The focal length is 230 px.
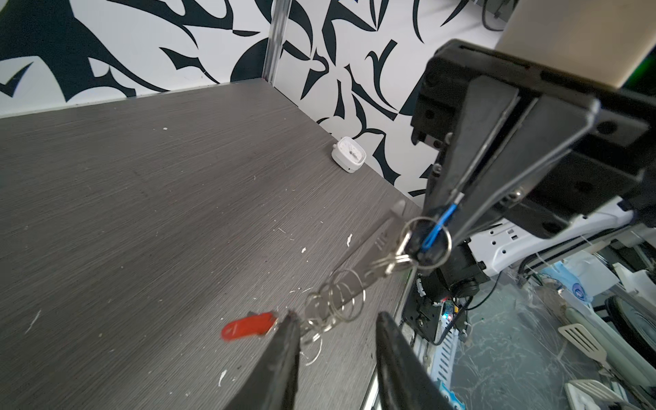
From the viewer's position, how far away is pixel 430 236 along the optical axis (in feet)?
0.281

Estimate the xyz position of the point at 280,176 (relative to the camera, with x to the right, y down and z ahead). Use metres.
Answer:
(-0.133, -0.045, 0.548)

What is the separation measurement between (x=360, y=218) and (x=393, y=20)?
1.594 ft

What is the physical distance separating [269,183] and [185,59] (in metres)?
0.389

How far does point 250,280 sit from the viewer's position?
1.230ft

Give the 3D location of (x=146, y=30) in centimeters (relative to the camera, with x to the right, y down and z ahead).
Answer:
(-40.8, -33.2, 49.0)

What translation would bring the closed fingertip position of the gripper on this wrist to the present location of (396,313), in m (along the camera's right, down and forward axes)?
(0.117, 0.162, 0.349)

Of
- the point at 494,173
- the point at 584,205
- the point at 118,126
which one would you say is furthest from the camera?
the point at 118,126

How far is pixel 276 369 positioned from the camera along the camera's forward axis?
6.1cm

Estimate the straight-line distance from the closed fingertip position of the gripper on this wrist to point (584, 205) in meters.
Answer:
0.131

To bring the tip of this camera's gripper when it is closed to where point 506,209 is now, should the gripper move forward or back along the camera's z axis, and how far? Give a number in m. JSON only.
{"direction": "forward", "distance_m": 0.026}

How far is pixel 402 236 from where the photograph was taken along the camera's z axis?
90 mm

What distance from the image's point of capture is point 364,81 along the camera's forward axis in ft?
2.287

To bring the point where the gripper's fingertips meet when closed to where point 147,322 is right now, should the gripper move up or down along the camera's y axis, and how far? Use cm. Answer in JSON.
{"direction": "down", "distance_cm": 10.0}

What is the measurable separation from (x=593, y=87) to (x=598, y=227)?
35.3cm

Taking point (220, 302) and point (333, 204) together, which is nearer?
point (220, 302)

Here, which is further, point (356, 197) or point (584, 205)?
point (356, 197)

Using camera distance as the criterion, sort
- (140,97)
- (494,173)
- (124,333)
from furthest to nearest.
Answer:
(140,97)
(124,333)
(494,173)

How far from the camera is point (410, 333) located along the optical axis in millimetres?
427

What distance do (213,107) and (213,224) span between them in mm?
350

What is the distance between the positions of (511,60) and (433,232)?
0.292 feet

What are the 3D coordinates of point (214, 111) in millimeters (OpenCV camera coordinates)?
(-319, -205, 595)

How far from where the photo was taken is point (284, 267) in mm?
412

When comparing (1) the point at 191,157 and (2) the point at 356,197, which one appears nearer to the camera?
(1) the point at 191,157

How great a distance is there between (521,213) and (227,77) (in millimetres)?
824

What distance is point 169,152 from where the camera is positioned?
18.23 inches

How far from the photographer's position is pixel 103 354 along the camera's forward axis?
0.262 meters
